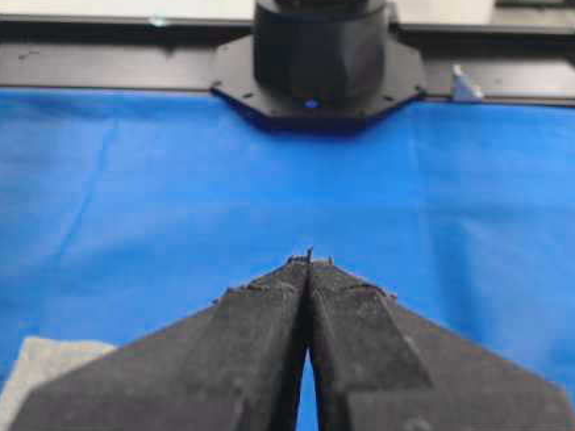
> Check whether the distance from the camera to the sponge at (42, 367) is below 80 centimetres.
Yes.
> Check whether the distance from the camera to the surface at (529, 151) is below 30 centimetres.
No.
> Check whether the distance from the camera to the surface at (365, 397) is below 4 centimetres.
No.
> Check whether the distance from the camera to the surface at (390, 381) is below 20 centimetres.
Yes.
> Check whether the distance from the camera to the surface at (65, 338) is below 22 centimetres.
No.
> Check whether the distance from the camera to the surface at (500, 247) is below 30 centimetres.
No.
